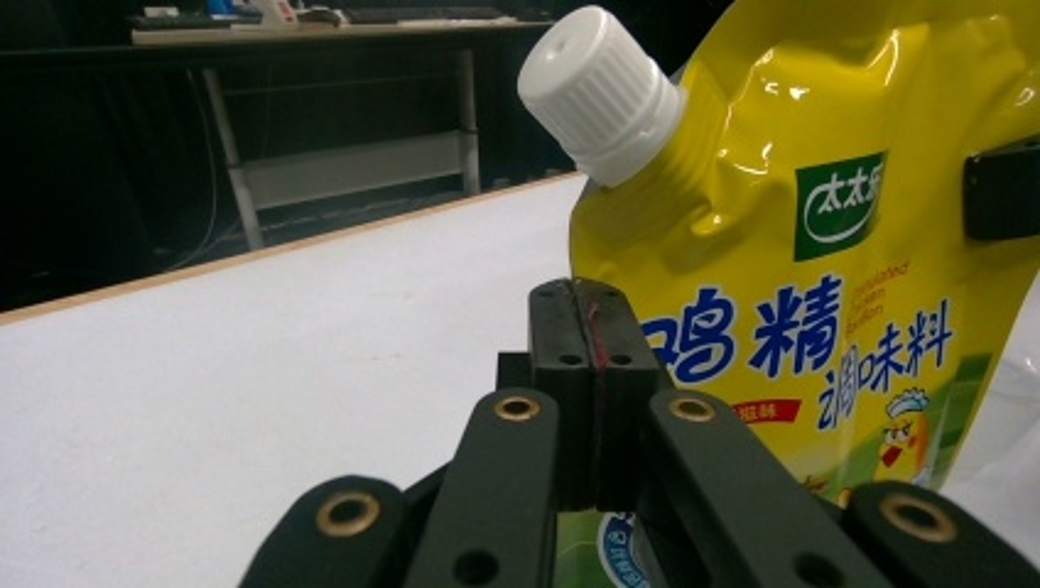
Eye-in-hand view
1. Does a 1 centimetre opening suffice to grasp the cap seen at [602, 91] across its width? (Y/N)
N
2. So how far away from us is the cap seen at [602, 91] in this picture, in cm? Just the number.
9
